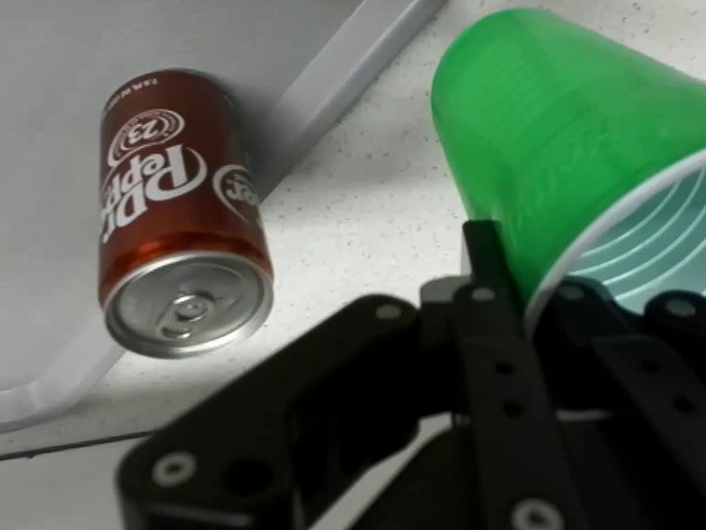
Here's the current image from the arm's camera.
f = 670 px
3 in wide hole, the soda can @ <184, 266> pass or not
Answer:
Yep
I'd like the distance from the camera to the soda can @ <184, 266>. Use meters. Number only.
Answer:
0.205
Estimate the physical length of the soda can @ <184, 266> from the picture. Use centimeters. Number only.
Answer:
11.3
